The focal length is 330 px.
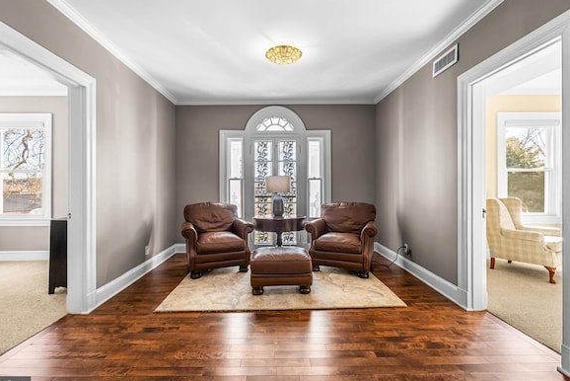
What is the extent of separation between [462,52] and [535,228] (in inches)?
127

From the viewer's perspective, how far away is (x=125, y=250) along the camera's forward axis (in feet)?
12.8

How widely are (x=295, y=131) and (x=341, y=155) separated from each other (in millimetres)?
943

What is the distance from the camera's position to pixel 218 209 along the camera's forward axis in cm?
489

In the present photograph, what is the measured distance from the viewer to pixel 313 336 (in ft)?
8.60

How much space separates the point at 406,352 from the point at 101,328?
2428 mm

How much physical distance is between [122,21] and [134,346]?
9.16ft

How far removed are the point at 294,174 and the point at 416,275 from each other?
8.91 ft

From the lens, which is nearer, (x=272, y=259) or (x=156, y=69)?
(x=272, y=259)

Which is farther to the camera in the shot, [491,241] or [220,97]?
[220,97]

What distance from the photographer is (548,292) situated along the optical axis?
3687mm

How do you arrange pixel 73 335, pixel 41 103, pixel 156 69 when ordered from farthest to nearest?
pixel 41 103 > pixel 156 69 > pixel 73 335

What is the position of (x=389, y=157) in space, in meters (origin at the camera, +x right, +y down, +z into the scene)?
(1.67, -0.53, 5.37)

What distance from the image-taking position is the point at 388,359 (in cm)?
227

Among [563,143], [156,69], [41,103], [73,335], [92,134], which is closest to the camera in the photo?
[563,143]

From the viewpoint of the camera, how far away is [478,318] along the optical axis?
298cm

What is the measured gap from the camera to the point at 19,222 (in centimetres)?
518

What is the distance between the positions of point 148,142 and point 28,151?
233 centimetres

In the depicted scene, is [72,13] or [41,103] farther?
[41,103]

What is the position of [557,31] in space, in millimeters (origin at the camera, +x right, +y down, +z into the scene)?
(1747, -1023, 2153)

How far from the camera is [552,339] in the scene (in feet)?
8.51

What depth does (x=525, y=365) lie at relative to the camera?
2.22 m

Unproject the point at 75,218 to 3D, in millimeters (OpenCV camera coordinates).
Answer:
(-1960, 261, 3054)
